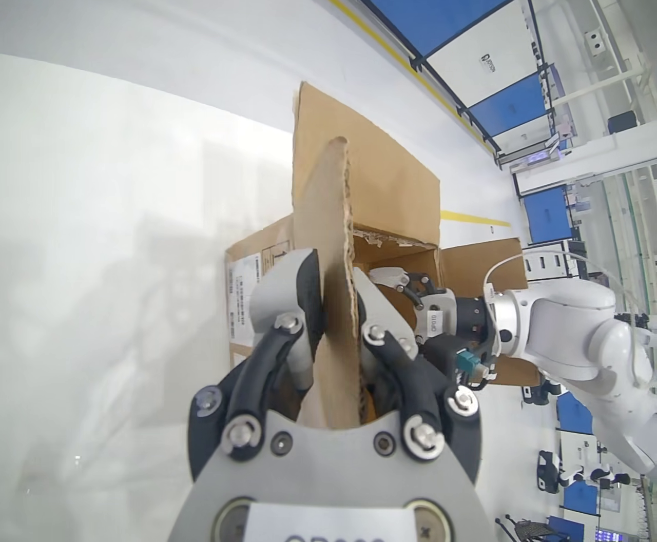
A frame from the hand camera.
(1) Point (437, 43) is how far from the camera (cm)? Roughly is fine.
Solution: 225
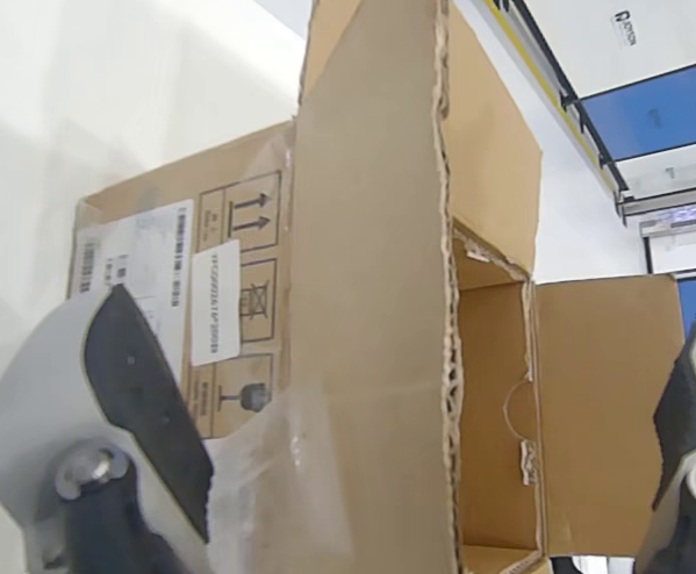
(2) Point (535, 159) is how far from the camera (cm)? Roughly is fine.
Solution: 46
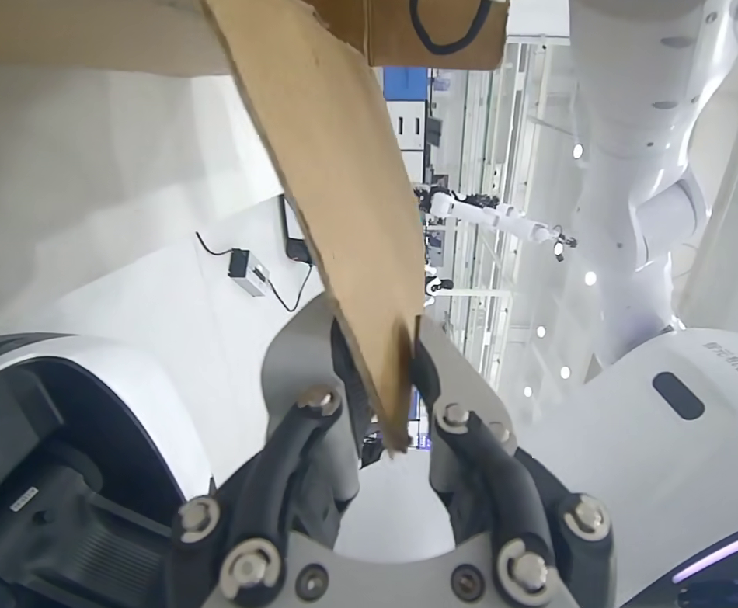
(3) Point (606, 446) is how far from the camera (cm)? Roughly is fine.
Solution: 37
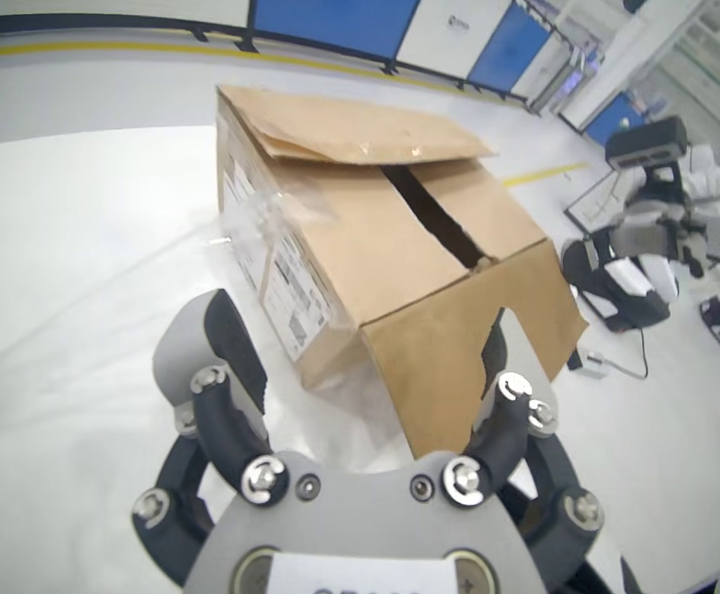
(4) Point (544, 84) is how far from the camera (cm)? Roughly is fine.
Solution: 417
